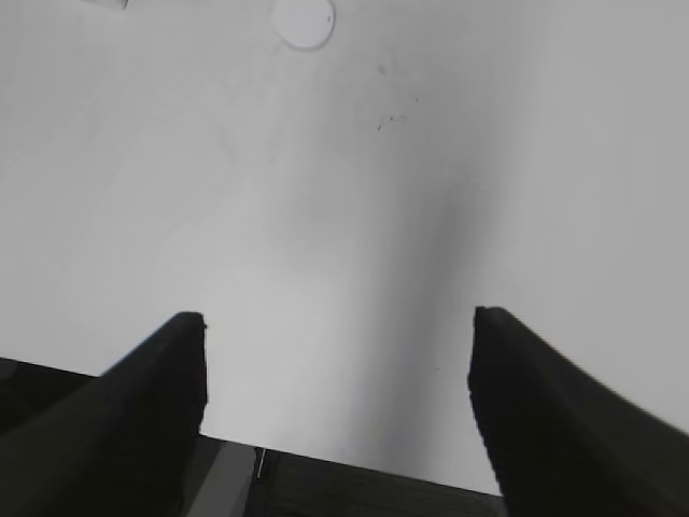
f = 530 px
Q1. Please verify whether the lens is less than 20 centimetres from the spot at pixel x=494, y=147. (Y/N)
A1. N

